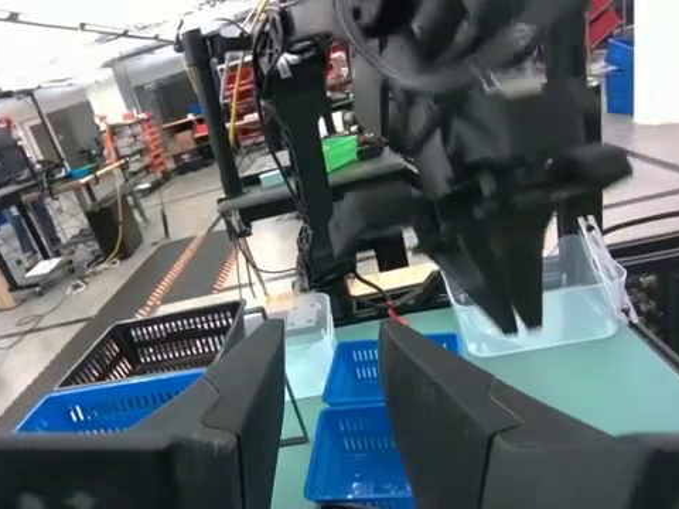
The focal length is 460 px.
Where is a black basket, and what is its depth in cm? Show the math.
Pixel: (176, 341)
Opposite edges: (81, 359), (243, 329)
Apparent size = sqrt((243 - 81)^2 + (359 - 329)^2) = 165 px
Real size: about 15.8 cm
Distance = focal length * real size / apparent size = 460 * 15.8 / 165 = 44.0 cm
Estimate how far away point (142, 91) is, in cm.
495.7
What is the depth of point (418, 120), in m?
0.291
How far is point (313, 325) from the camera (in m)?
0.687
